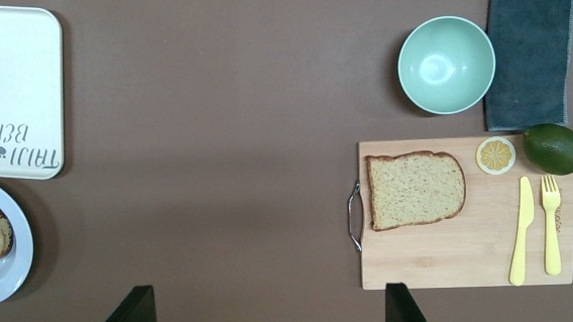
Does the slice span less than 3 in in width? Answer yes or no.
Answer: no
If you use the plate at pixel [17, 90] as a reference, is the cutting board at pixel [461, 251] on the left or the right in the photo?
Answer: right
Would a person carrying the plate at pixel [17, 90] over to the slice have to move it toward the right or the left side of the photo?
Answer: right
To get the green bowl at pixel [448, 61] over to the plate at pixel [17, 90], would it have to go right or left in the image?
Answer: left
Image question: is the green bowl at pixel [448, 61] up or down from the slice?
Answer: up
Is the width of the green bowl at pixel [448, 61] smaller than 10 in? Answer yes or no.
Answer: yes
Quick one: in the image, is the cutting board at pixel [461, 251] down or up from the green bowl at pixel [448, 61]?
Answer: down
